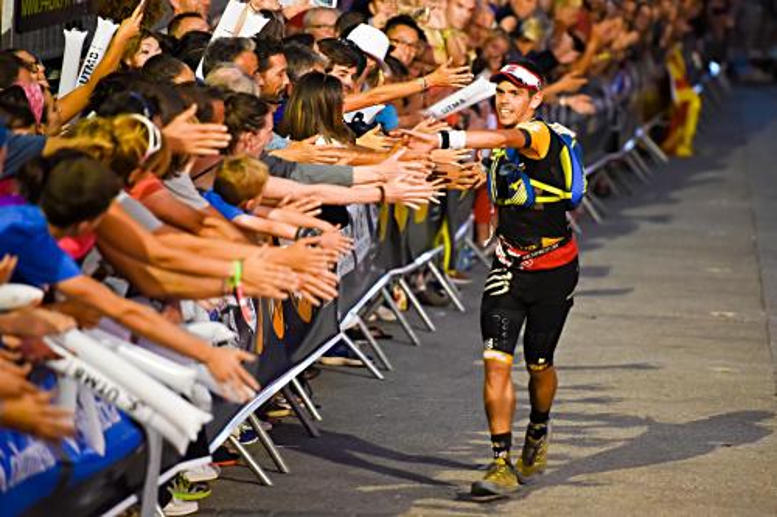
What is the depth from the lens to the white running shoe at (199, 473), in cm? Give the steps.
Edge pixels: (185, 477), (219, 469)
Real size across the line of sight ≈ 17.0 cm
Apparent size = √((219 - 185)² + (477 - 469)²) = 35 px
Focal length ≈ 3850 px
Distance = focal length · real size / apparent size = 3850 · 17.0 / 35 = 1870.0 cm
